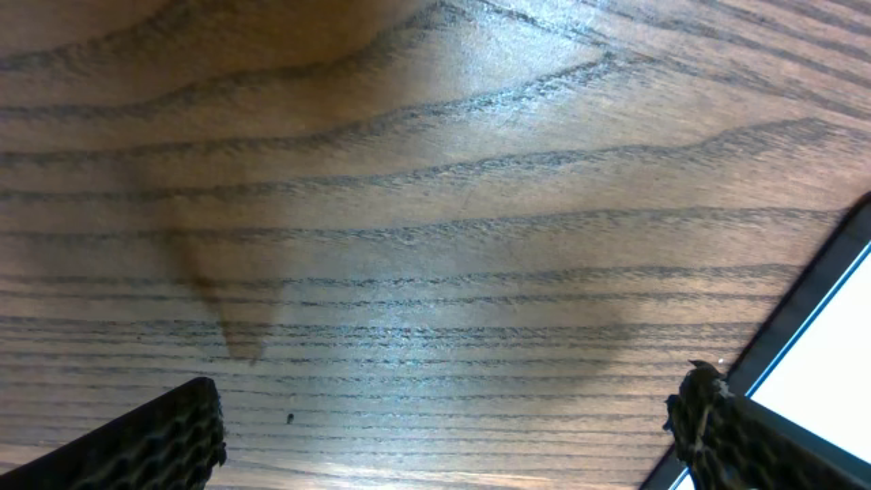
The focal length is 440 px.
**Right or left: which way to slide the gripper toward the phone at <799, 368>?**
right

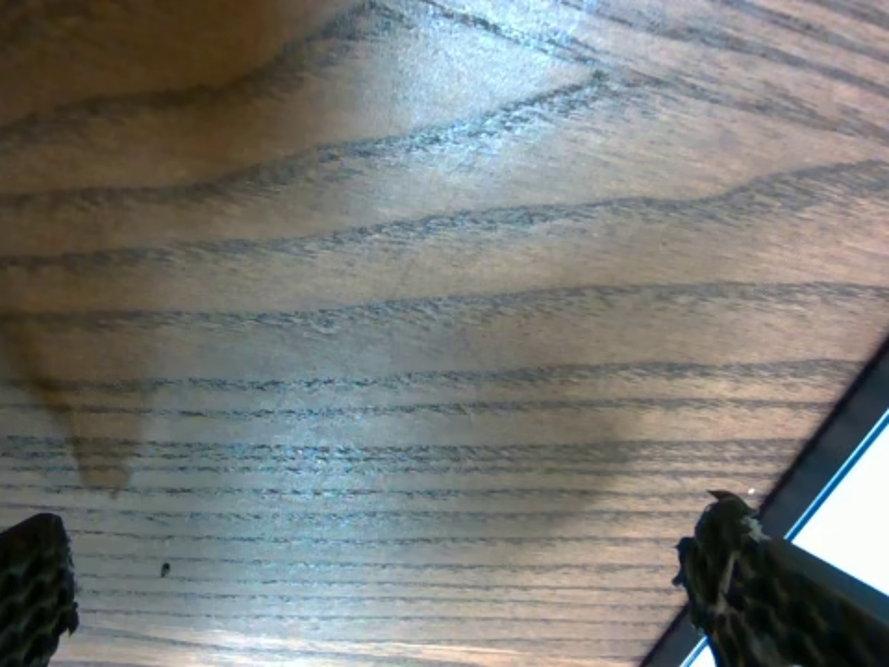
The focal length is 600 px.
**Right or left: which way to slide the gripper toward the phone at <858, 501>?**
right

